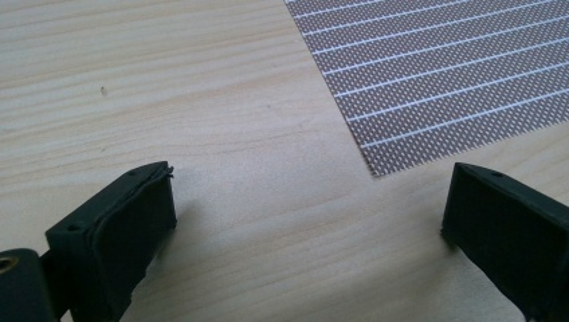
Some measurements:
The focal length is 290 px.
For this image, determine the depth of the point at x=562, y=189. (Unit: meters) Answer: Close to 0.101m.
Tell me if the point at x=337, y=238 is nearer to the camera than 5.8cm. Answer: nope
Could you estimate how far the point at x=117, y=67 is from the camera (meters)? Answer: Around 0.128m.
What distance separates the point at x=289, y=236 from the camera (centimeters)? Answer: Depth: 9.5cm.
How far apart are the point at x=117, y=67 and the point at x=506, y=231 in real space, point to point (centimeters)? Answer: Best guess: 15.1cm.
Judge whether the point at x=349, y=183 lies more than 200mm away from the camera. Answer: nope
